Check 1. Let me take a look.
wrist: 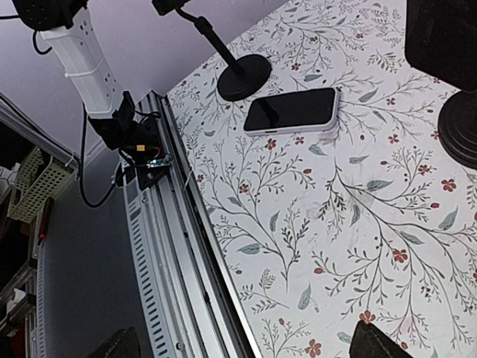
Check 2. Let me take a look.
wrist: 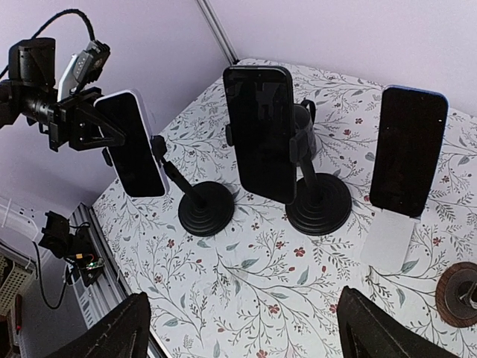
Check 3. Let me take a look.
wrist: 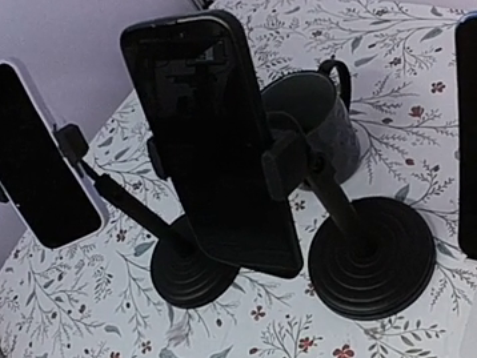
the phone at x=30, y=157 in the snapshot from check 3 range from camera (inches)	12
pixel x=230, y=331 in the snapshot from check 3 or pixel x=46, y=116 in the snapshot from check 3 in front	pixel x=46, y=116 in the snapshot from check 3
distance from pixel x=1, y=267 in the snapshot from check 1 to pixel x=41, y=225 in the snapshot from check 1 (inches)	114
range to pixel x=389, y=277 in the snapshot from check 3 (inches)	14
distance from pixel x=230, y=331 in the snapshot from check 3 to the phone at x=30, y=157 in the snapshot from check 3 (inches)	9
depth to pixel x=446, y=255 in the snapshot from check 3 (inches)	13
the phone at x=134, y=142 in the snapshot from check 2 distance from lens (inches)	12
